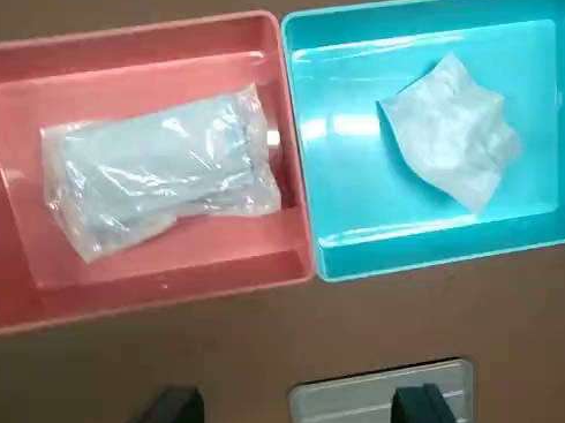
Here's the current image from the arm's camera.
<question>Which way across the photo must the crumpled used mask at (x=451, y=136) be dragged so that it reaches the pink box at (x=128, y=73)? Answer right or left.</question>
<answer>left</answer>
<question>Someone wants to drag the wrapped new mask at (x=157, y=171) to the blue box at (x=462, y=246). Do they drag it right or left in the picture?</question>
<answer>right</answer>
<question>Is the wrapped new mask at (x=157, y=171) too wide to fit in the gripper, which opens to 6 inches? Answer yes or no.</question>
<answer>no</answer>
